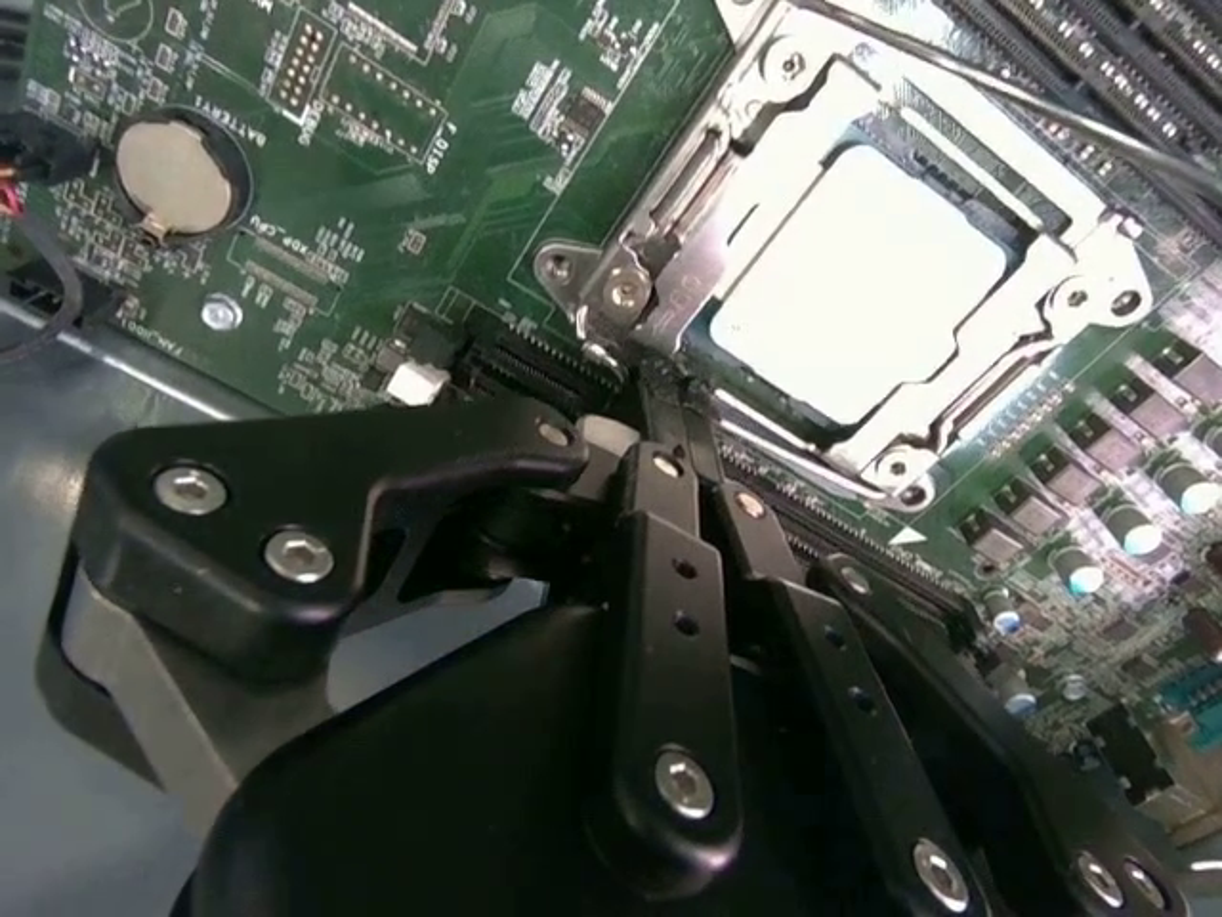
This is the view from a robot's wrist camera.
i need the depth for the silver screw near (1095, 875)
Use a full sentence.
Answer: The scene depth at the silver screw near (1095, 875) is 3.0 inches.
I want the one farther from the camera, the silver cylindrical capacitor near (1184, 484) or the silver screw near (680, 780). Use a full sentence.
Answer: Measured from the camera, the farther of the silver cylindrical capacitor near (1184, 484) and the silver screw near (680, 780) is the silver cylindrical capacitor.
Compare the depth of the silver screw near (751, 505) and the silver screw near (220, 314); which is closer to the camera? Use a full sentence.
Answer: For the silver screw near (751, 505) versus the silver screw near (220, 314), closer to the camera is the silver screw near (751, 505).
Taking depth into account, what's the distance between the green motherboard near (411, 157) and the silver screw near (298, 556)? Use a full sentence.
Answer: The estimated distance from the silver screw near (298, 556) to the green motherboard near (411, 157) is 3.6 inches.
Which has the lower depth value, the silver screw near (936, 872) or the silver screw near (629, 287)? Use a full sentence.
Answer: Of the silver screw near (936, 872) and the silver screw near (629, 287), nearest the camera position is the silver screw near (936, 872).
